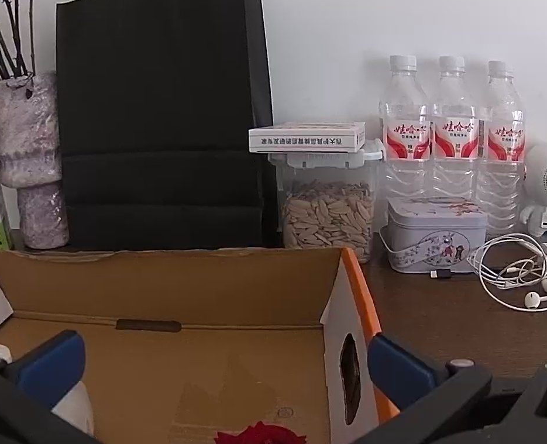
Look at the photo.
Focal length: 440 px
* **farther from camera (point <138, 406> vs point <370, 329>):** Point <138, 406>
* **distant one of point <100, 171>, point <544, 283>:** Point <100, 171>
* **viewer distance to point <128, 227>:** 509 millimetres
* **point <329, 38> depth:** 513 millimetres
